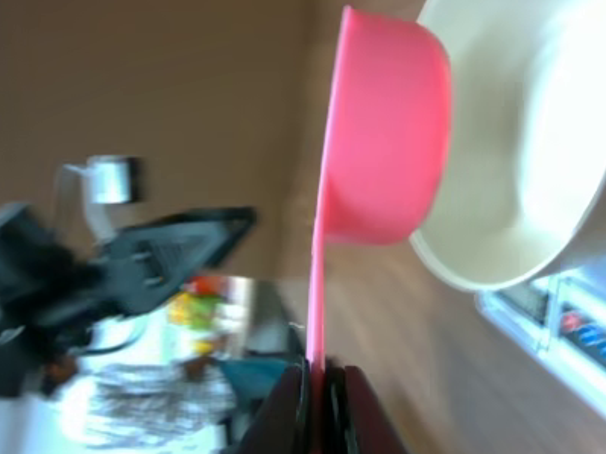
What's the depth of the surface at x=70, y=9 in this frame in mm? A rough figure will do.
850
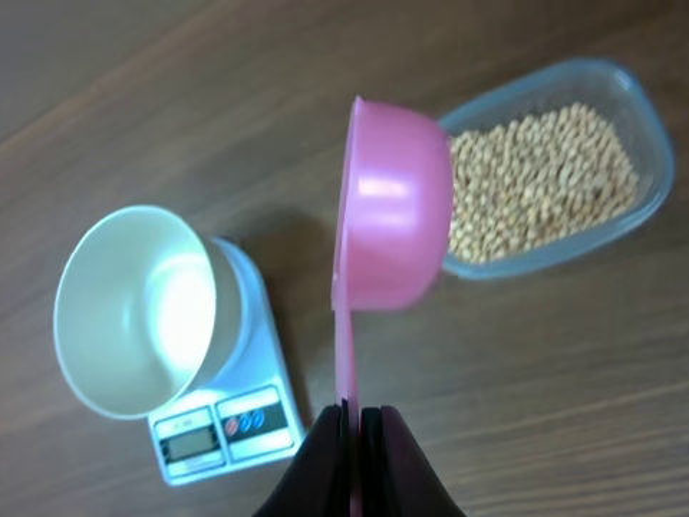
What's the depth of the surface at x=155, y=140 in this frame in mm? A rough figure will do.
529
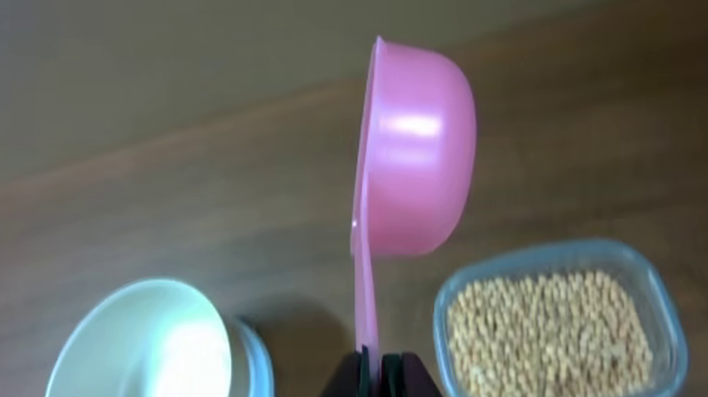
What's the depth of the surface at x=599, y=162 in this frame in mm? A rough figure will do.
434
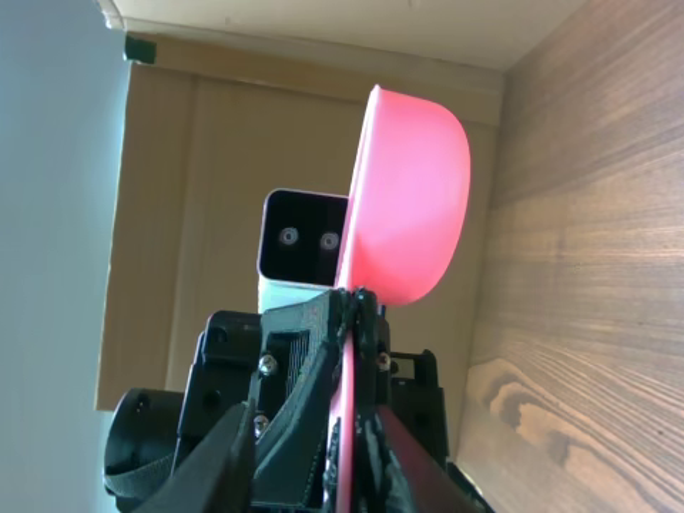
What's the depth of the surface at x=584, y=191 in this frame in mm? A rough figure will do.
639
